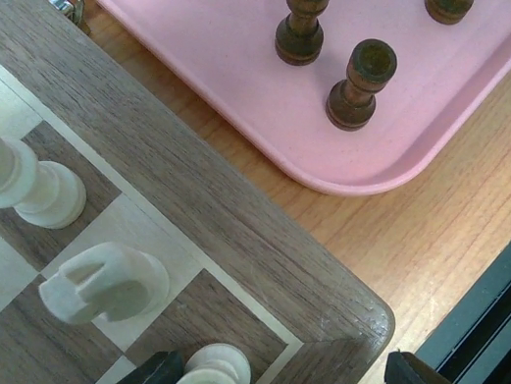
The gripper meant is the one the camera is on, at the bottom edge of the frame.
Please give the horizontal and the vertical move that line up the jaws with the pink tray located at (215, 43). Translate 2.5 centimetres left and 7.7 centimetres up.
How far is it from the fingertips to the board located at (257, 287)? Roughly 2.4 centimetres.
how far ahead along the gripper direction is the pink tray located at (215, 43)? Estimated 8.0 centimetres.
